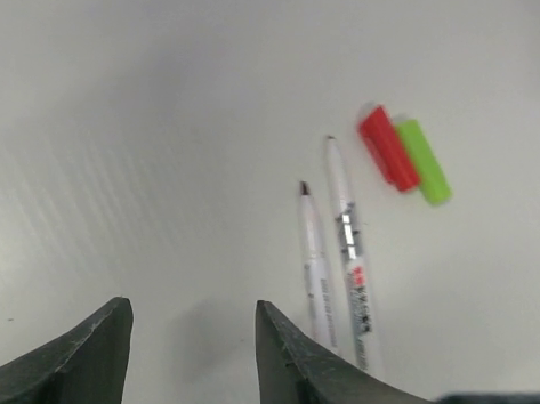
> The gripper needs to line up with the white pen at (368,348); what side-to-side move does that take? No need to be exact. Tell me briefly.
Roughly 7 centimeters right.
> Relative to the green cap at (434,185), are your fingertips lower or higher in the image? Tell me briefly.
In the image, the fingertips appear lower than the green cap at (434,185).
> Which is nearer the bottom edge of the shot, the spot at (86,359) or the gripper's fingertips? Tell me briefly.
The spot at (86,359) is nearer the bottom of the shot than the gripper's fingertips.
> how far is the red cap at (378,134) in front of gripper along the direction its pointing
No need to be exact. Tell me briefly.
10 centimeters ahead.
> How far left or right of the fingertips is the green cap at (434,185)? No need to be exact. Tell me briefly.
That's 10 centimeters right.
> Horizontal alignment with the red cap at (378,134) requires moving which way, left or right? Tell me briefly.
Right, as far as I can tell.
